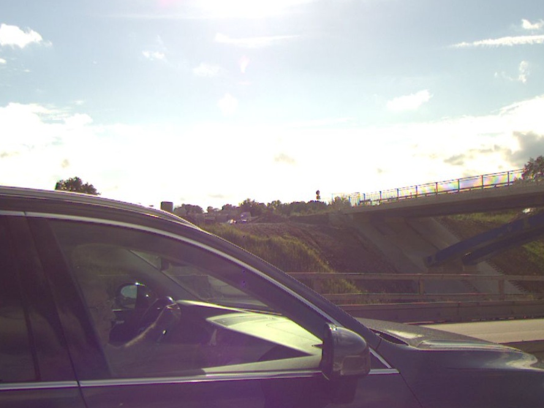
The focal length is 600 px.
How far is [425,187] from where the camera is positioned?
183ft

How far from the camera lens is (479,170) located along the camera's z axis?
5065cm

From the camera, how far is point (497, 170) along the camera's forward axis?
49.3 m

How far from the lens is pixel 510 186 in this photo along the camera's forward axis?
4801cm

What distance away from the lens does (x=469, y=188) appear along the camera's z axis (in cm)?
5128

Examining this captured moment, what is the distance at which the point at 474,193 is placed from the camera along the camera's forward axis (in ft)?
167

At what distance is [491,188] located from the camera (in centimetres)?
4943

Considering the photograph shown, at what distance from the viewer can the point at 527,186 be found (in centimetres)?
4664

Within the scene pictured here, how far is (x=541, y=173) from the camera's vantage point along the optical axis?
4891 centimetres
